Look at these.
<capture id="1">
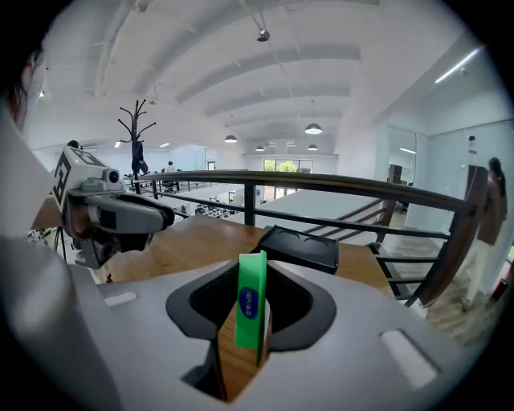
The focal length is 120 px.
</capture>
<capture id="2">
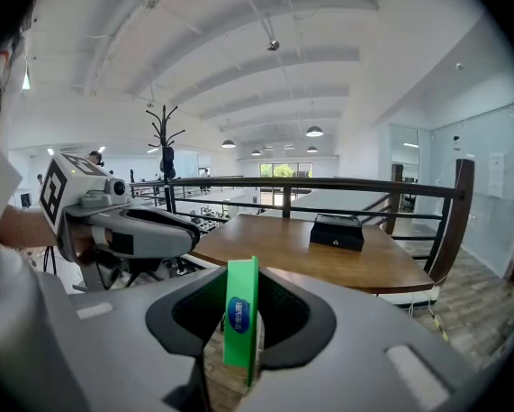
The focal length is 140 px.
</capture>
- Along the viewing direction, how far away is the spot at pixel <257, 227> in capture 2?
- 0.81 m.
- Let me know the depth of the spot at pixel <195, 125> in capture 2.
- 4.77 m.
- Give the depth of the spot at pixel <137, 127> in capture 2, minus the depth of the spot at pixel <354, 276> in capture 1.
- 2.94 m.
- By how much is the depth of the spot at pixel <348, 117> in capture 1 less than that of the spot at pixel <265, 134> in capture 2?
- 2.94 m.
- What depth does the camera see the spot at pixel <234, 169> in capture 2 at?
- 6.20 m.
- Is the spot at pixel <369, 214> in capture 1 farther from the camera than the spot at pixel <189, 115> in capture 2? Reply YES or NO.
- NO.
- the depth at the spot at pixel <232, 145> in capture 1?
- 5.65 m.
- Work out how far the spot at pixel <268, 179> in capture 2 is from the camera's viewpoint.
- 1.03 m.
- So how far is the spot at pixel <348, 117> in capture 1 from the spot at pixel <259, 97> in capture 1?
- 3.17 m.
